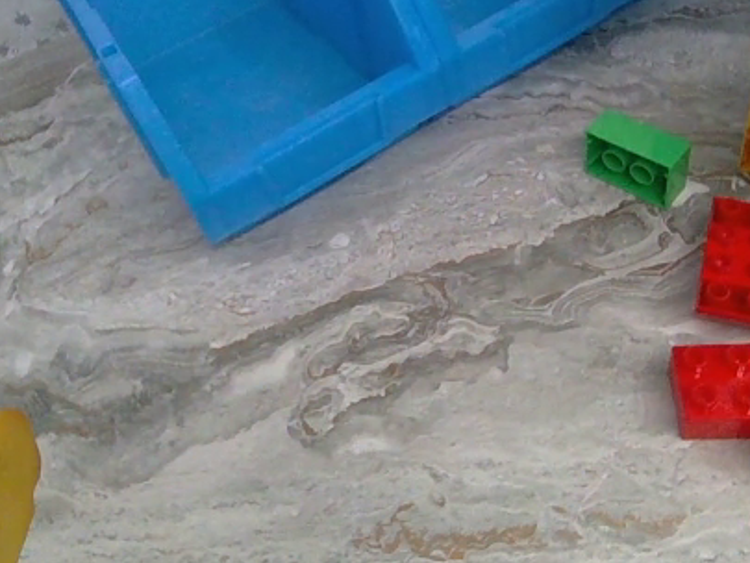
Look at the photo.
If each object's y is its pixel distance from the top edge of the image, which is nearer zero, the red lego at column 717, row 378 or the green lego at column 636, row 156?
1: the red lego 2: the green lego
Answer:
2
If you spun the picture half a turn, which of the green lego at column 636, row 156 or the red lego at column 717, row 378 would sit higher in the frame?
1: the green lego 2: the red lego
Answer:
2
